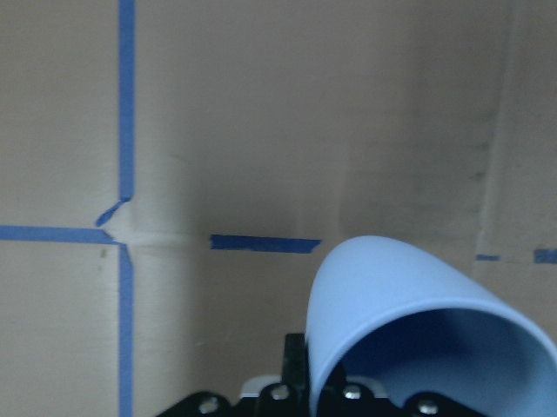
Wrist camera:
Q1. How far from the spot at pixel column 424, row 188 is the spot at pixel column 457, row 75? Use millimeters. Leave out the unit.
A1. 74

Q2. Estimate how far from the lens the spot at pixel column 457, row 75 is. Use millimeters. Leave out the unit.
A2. 256

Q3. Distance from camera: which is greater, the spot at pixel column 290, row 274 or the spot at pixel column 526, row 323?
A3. spot at pixel column 290, row 274

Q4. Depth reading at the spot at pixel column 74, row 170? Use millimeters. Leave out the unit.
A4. 262

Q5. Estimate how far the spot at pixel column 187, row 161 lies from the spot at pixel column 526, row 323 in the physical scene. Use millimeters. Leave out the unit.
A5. 209

